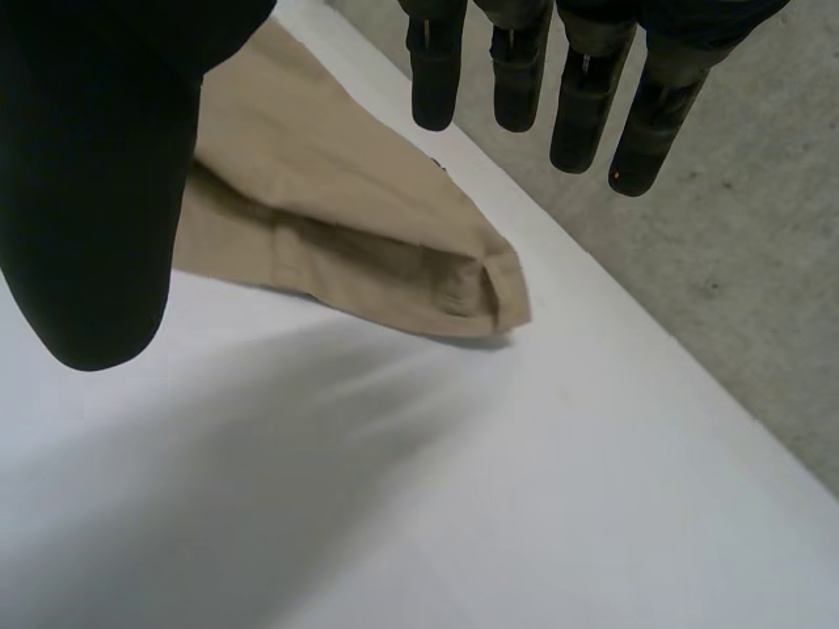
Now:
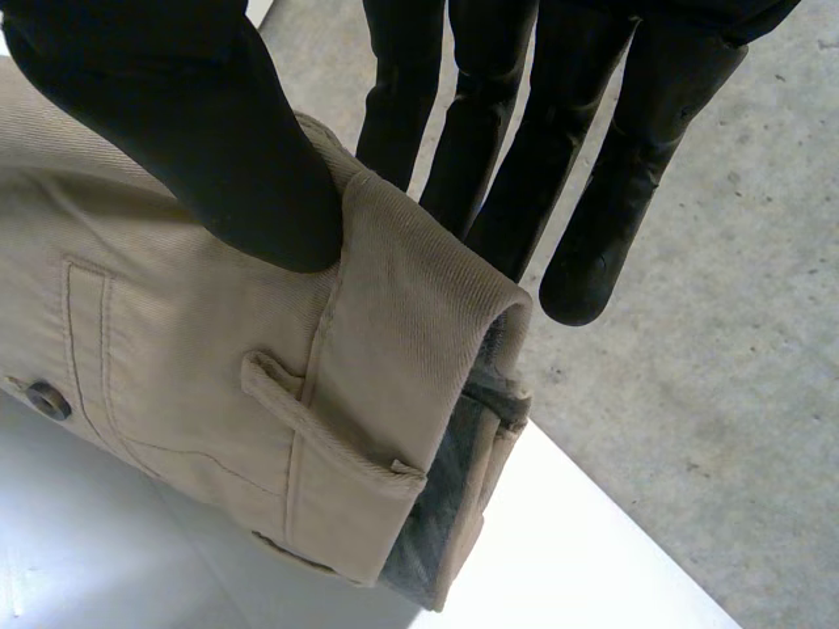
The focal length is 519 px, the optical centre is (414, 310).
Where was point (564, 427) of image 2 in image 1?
[715, 350]
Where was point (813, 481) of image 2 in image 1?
out of view
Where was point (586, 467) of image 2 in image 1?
[739, 394]
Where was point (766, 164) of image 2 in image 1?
out of view
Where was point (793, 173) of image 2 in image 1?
out of view
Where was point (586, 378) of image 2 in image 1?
[750, 294]
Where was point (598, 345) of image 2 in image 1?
[771, 255]
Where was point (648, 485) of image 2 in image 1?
[819, 420]
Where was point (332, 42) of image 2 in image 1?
out of view
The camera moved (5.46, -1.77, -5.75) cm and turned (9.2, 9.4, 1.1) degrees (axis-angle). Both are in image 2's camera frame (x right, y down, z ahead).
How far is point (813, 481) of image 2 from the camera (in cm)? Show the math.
Match in image 1: out of view, so can't triangulate
Depth by eye ≈ 59.7 cm
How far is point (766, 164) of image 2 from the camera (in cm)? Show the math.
Match in image 1: out of view, so can't triangulate
Depth by eye ≈ 60.7 cm
